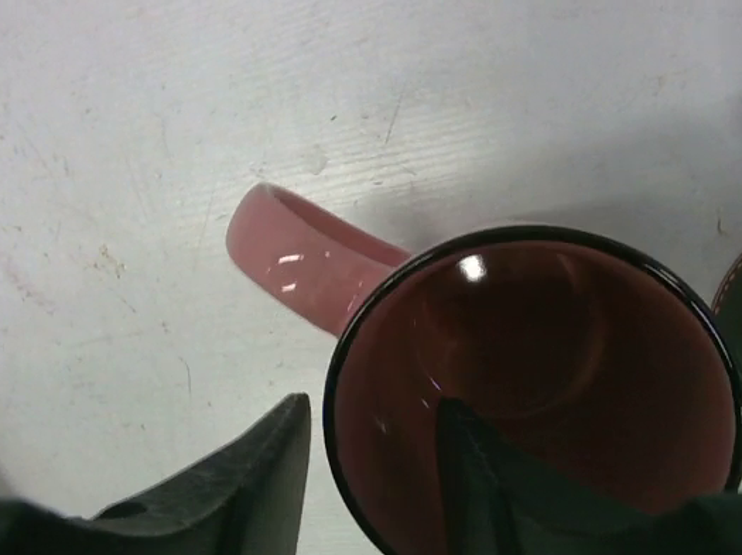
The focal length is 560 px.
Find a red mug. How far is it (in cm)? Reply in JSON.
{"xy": [561, 332], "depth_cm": 21.1}
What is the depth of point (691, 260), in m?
0.210
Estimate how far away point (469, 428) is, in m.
0.115
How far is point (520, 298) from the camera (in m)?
0.216
